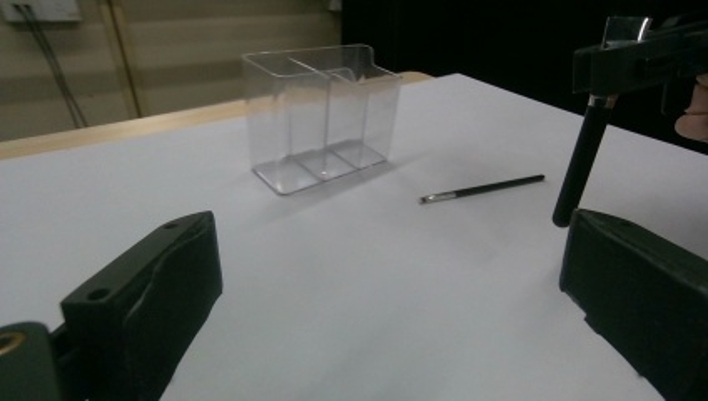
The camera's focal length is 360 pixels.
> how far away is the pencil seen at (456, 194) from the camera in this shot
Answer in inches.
12.7 inches
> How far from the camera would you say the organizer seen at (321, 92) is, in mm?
269 millimeters
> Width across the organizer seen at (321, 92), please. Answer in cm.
13.1 centimeters
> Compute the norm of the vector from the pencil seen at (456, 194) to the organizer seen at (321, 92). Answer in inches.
5.8 inches
